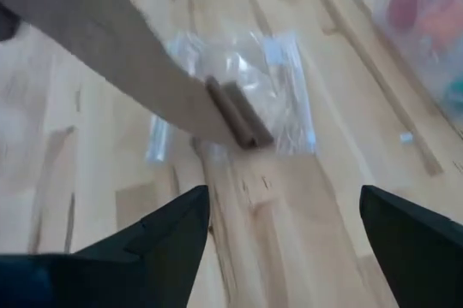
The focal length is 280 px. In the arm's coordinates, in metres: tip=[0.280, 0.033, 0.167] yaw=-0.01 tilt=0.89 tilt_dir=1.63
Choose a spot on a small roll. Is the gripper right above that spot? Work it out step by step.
Small roll: at (237, 115)
Going straight down, the gripper lands at: (288, 267)
Gap right in the image: about -0.052 m
Gap up in the image: about 0.161 m
Image right, in the arm's axes = (cos(yaw), sin(yaw)) = (cos(-0.01), sin(-0.01)) = (1.000, -0.010)
Image up, in the arm's axes = (-sin(yaw), cos(yaw)) = (0.010, 1.000)
Move = gap right * image right + gap up * image up = -0.052 * (1.000, -0.010) + 0.161 * (0.010, 1.000) = (-0.050, 0.162) m
New position = tip + move = (0.280, 0.033) + (-0.050, 0.162) = (0.230, 0.195) m
Distance to move = sqrt((-0.050)^2 + 0.162^2) = 0.170 m
Lined up (within 0.02 m)? 0.170 >= 0.02, so no
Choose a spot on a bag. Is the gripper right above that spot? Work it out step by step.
Bag: at (263, 85)
Going straight down, the gripper lands at: (288, 267)
Gap right in the image: about -0.023 m
Gap up in the image: about 0.222 m
Image right, in the arm's axes = (cos(yaw), sin(yaw)) = (cos(-0.01), sin(-0.01)) = (1.000, -0.010)
Image up, in the arm's axes = (-sin(yaw), cos(yaw)) = (0.010, 1.000)
Move = gap right * image right + gap up * image up = -0.023 * (1.000, -0.010) + 0.222 * (0.010, 1.000) = (-0.021, 0.222) m
New position = tip + move = (0.280, 0.033) + (-0.021, 0.222) = (0.259, 0.255) m
Distance to move = sqrt((-0.021)^2 + 0.222^2) = 0.223 m
Lined up (within 0.02 m)? 0.223 >= 0.02, so no
